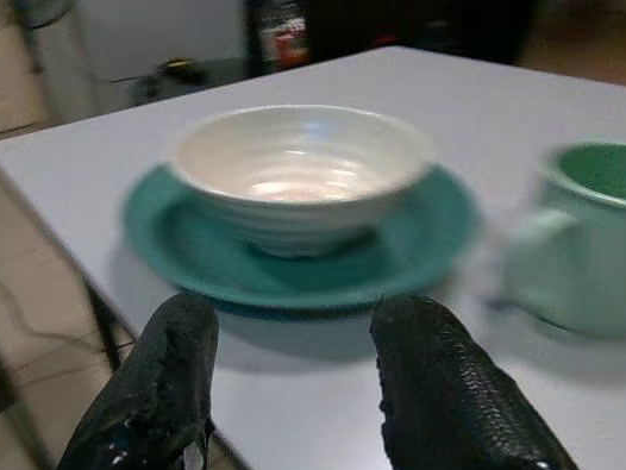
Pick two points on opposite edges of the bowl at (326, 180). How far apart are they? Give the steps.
Real size ≈ 12.5 cm
Edge pixels: (183, 180), (415, 180)
Apparent size = 415 - 183 = 232 px
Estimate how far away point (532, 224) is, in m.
0.251
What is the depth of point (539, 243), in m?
0.250
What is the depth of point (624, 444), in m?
0.210
